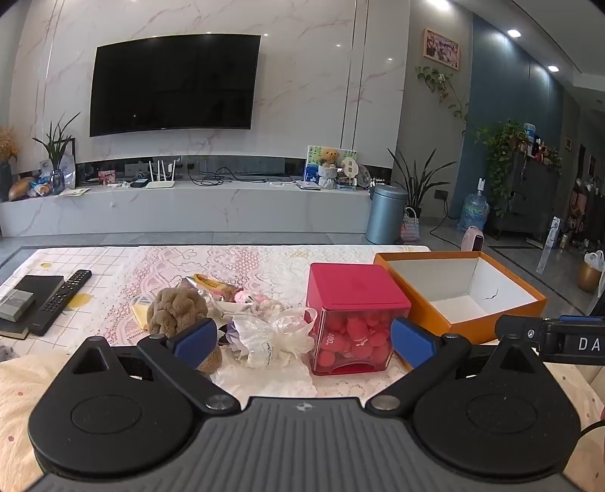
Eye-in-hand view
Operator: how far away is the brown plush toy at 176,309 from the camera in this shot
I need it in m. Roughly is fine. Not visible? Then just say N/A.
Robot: about 0.3 m
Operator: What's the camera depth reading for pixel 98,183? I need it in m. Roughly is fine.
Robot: about 1.7 m
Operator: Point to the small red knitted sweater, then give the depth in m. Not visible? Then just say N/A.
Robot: N/A
